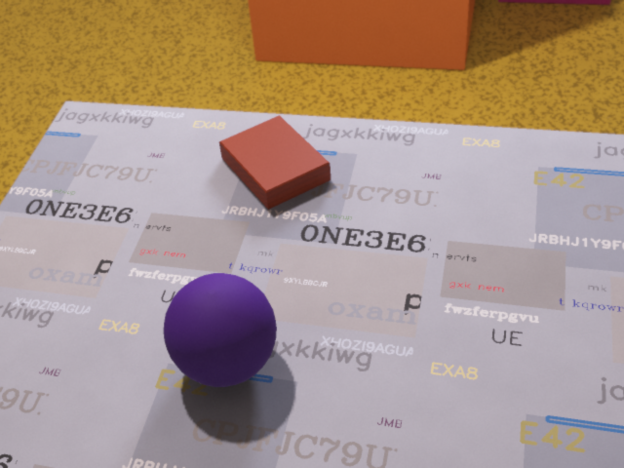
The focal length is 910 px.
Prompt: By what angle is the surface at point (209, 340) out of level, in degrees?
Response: 50

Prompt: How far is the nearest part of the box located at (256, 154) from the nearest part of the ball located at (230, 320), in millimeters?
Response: 90

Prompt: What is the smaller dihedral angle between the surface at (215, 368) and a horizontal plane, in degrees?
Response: 80

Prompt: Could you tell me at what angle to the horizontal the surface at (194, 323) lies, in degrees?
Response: 36

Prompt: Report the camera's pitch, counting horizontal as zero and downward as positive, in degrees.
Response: 45

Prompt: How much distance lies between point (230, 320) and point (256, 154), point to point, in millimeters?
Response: 169

